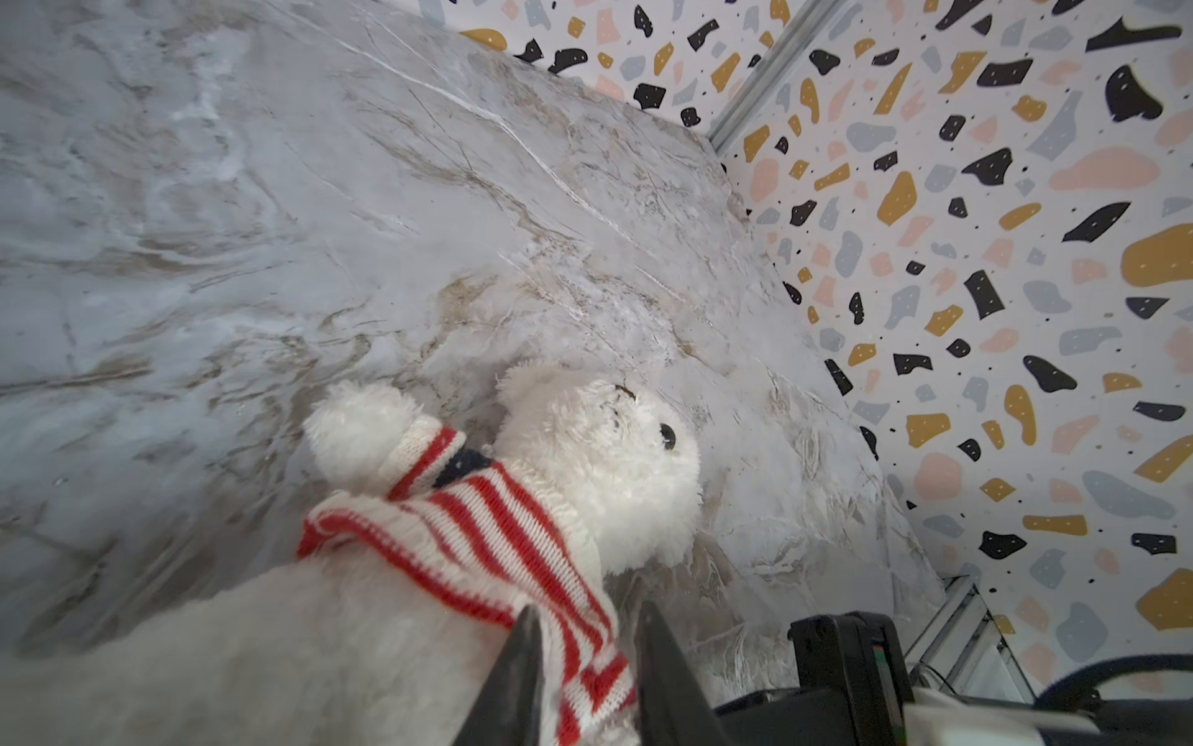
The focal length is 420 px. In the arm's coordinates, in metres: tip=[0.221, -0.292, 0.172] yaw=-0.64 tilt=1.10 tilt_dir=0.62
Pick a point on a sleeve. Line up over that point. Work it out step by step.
Sleeve: pixel (420, 463)
Where the gripper would land: (492, 647)
Offset right in the picture ≈ -0.026 m
Offset up in the picture ≈ 0.069 m
Picture right, in the arm's axes = (cos(yaw), sin(yaw)) = (cos(-0.64), sin(-0.64)) = (0.802, -0.597)
Picture up, in the arm's axes = (-sin(yaw), cos(yaw)) = (0.597, 0.802)
Move = offset right * picture right + offset up * picture up = -0.026 * (0.802, -0.597) + 0.069 * (0.597, 0.802) = (0.020, 0.071) m
Target = tip + move = (0.221, -0.292) + (0.020, 0.071) = (0.241, -0.221) m
Length of the move = sqrt(0.020^2 + 0.071^2) = 0.074 m
Lined up already (within 0.02 m)? 0.074 >= 0.02, so no
